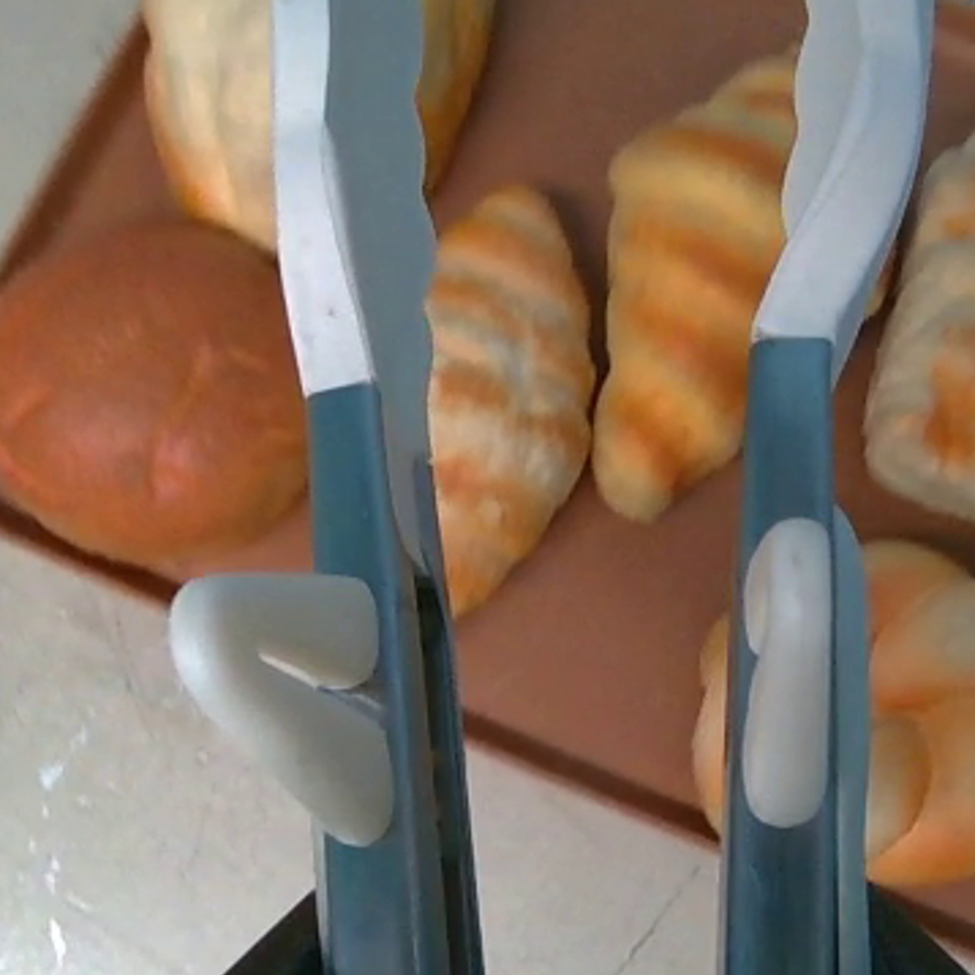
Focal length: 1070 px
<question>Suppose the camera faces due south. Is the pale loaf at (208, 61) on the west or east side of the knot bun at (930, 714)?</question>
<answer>east</answer>
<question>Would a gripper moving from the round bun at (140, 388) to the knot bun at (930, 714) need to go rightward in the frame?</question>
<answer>yes</answer>
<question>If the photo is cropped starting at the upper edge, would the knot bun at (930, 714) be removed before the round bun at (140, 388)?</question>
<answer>no</answer>
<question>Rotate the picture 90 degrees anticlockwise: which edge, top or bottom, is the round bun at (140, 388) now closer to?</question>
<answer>bottom</answer>
